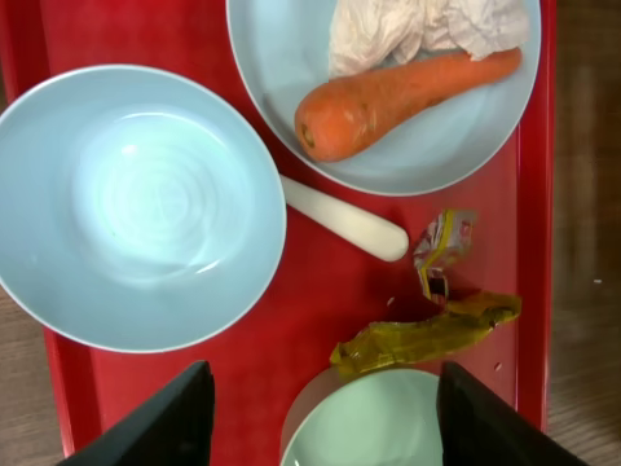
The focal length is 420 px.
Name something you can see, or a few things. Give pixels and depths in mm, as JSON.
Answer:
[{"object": "pale teal bowl", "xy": [368, 417], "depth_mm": 269}, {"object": "white spoon", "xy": [348, 220], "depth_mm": 241}, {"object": "orange carrot", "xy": [400, 96], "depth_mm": 213}, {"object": "white bowl", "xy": [128, 209], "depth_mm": 215}, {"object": "pale blue plate", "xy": [278, 65], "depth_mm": 228}]

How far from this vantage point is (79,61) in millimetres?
209

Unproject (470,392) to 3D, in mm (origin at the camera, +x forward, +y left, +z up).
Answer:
(75, -29, -29)

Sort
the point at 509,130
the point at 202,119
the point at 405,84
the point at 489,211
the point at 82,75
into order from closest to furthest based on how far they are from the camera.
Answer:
the point at 82,75 → the point at 202,119 → the point at 405,84 → the point at 509,130 → the point at 489,211

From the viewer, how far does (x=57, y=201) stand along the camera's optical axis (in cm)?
20.0

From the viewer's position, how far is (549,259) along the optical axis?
275mm

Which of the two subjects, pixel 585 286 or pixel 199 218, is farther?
pixel 585 286

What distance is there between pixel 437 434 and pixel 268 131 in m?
0.225

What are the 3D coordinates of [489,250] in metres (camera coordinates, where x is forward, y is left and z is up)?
(0.280, -0.122, -0.012)

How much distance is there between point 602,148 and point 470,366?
0.188 metres

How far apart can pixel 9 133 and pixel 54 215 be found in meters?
0.048

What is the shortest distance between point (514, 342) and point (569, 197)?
4.44 inches

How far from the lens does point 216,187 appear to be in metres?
0.217

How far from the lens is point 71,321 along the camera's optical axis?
18.5 cm

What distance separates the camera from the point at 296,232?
9.66 inches

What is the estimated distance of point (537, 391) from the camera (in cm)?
29.0

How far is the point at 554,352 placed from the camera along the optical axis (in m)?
0.308

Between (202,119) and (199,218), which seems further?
(199,218)
